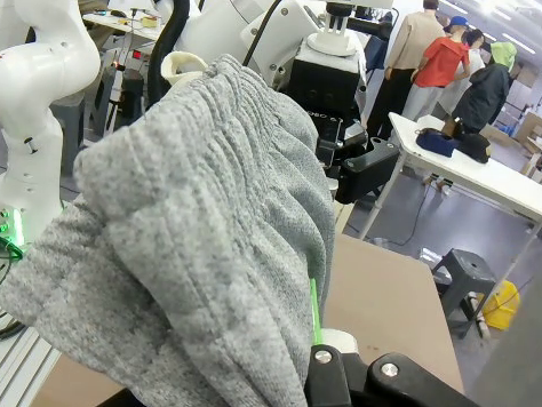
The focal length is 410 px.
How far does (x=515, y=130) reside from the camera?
4638 mm

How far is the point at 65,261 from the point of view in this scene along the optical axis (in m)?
0.080

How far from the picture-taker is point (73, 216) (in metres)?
0.083

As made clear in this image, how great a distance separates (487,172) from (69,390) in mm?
2033

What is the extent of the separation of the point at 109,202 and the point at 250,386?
0.046m

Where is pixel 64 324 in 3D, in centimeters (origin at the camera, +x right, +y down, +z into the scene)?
(-4.2, 2.5, 7.5)

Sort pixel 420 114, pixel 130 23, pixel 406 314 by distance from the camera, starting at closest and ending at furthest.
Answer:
1. pixel 406 314
2. pixel 130 23
3. pixel 420 114

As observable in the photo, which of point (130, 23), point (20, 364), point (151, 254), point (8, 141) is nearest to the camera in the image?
point (151, 254)

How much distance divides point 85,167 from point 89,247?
17mm

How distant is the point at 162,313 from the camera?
82 millimetres

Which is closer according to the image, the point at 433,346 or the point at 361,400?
the point at 361,400

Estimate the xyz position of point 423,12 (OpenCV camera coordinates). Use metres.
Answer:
(1.524, -1.924, 3.656)

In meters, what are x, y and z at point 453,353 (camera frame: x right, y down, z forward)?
(0.325, 0.273, 0.661)

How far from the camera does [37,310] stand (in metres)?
0.075

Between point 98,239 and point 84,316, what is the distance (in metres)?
0.016

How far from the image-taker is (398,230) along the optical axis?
284.7 cm

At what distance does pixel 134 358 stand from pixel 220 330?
20 millimetres

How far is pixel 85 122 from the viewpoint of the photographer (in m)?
2.479

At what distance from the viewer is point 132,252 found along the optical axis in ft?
0.242

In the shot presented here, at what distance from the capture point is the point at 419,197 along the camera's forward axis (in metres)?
3.559

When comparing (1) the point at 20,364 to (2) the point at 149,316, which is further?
(1) the point at 20,364

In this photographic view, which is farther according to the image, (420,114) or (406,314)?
(420,114)

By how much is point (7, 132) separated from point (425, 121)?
6.290ft
